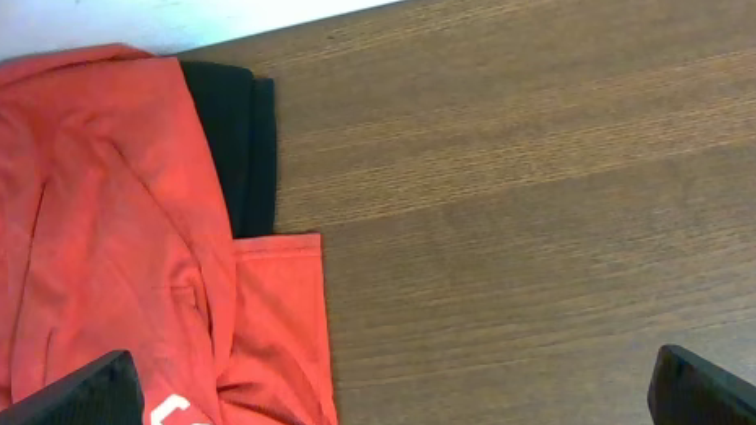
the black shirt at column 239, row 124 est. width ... 4.5 cm
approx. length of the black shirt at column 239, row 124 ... 11.7 cm
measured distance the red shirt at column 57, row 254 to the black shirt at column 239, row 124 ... 14.2 cm
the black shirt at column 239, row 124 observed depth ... 36.1 cm
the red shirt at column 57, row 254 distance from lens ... 33.6 cm
